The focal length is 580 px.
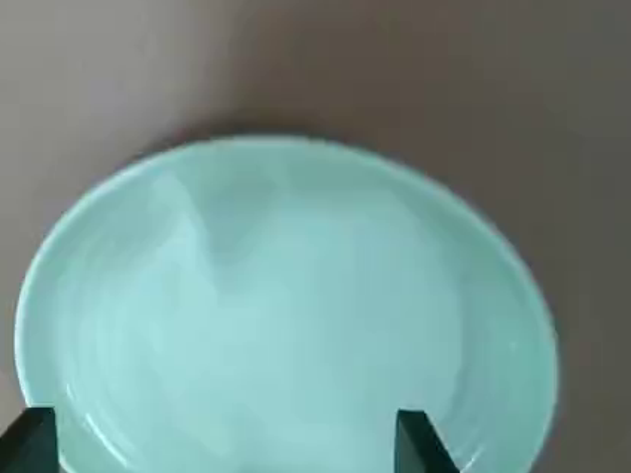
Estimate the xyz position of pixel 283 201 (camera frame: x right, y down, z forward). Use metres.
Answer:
(-0.011, -0.012, 0.197)

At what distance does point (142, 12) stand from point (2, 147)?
0.073 metres

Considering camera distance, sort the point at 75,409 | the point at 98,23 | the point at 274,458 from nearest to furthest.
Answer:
the point at 98,23, the point at 75,409, the point at 274,458

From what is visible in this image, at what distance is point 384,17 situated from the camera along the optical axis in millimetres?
178

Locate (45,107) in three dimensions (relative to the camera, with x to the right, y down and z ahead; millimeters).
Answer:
(-94, -45, 192)

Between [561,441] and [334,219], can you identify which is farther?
[561,441]

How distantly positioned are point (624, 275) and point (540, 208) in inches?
1.59

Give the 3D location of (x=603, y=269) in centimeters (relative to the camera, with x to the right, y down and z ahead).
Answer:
(10.0, 1.2, 21.1)

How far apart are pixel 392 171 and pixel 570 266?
78 mm

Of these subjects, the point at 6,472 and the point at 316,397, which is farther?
the point at 316,397

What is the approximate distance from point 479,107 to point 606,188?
51 millimetres

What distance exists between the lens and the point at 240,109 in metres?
0.190

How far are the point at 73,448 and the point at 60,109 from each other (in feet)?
0.443

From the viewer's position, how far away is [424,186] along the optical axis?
0.181 meters

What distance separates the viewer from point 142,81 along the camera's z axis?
0.615ft

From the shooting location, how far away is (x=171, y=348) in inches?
8.89

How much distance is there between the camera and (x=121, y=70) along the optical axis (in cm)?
18.6

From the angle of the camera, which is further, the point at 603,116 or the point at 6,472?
the point at 603,116

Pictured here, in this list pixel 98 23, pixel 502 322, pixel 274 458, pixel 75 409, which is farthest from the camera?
pixel 274 458

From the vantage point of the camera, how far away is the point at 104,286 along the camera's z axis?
21.1 cm

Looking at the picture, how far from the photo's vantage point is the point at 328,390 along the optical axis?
231mm

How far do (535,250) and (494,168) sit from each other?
3.4 cm

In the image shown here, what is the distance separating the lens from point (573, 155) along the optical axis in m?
0.194
